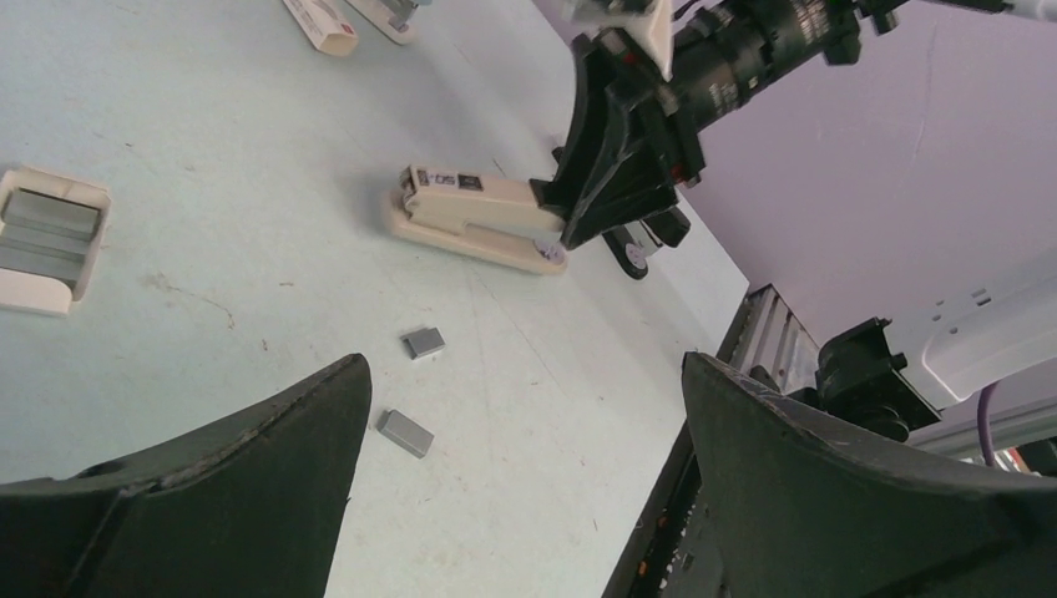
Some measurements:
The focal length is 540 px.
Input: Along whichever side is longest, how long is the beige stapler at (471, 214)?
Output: 11.4 cm
